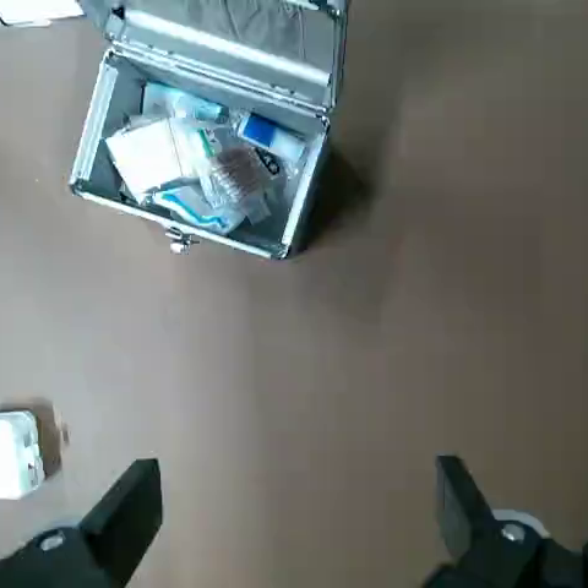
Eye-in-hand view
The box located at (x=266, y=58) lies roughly 0.442 metres from the fingertips.
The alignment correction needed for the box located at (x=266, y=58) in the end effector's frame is 0.056 metres to the left and 0.257 metres up.
